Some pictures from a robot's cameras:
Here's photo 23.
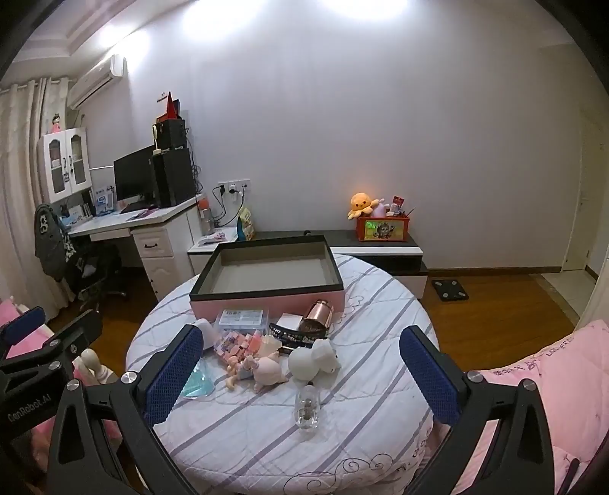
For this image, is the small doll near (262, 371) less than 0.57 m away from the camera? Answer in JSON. {"result": true}
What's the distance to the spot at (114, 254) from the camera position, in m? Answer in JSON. {"result_m": 1.60}
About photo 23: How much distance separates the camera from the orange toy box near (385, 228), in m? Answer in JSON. {"result_m": 1.38}
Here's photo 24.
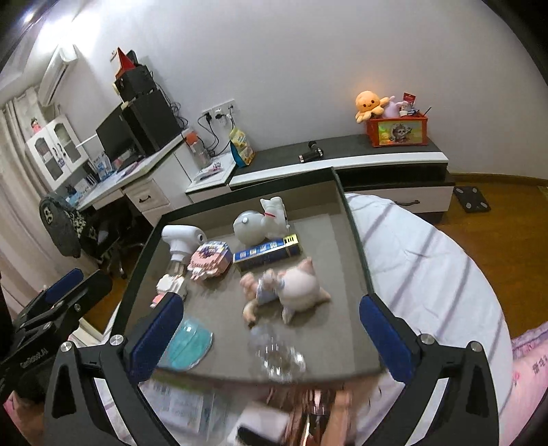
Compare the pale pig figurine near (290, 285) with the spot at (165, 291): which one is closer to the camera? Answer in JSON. {"result": "pale pig figurine near (290, 285)"}
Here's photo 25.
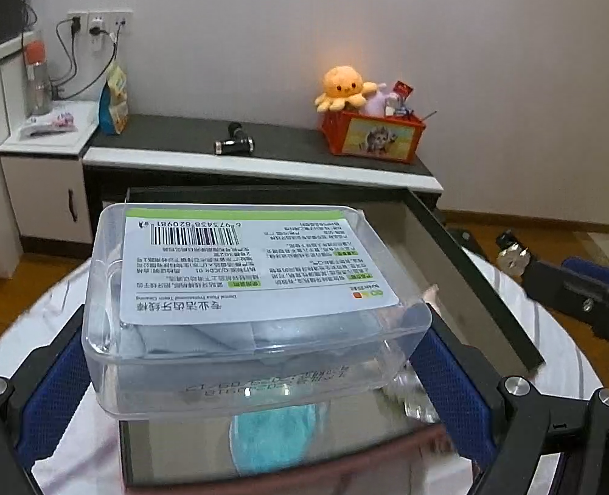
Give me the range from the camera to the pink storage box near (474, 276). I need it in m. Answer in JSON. {"result_m": 0.30}
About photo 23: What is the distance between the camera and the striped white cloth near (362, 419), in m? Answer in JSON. {"result_m": 0.24}
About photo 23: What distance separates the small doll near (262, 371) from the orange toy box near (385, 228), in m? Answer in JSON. {"result_m": 1.29}
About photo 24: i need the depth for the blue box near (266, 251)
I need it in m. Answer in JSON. {"result_m": 0.24}
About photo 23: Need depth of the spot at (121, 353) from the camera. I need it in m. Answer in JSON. {"result_m": 1.13}
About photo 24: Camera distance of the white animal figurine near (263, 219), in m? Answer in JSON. {"result_m": 0.25}
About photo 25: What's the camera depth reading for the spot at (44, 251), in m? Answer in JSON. {"result_m": 1.12}
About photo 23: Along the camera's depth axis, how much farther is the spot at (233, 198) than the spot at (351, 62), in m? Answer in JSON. {"result_m": 0.51}
